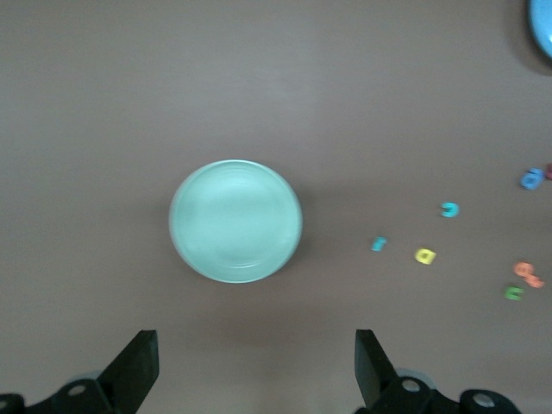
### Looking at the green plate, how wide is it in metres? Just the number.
0.203

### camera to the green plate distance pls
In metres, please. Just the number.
0.542

